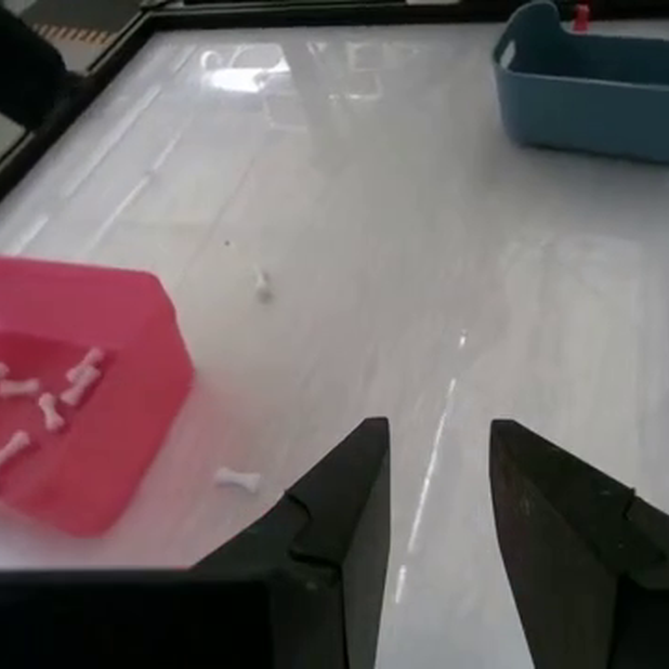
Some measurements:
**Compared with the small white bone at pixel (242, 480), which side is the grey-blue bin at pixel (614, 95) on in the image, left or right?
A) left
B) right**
B

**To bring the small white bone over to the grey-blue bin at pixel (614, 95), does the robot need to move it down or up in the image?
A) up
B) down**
A

